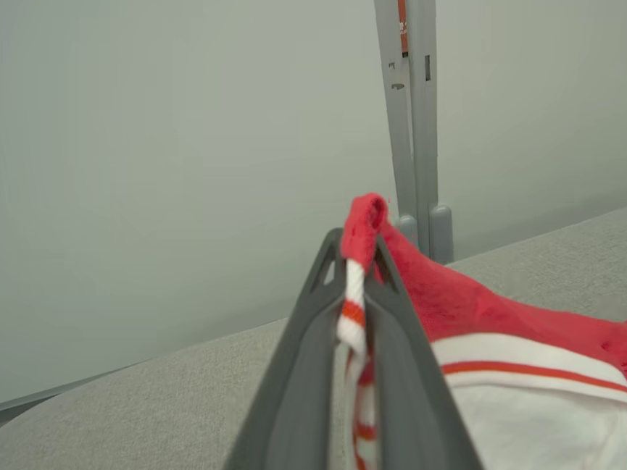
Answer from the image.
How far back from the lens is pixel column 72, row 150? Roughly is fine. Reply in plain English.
Looks like 48 cm.
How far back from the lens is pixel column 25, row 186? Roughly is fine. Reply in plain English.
Looks like 50 cm.
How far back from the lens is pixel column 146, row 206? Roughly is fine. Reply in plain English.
Looks like 54 cm.
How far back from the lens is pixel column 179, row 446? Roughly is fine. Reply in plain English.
Looks like 26 cm.
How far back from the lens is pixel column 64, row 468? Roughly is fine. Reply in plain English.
Looks like 27 cm.
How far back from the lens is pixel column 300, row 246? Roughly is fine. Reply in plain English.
Looks like 62 cm.
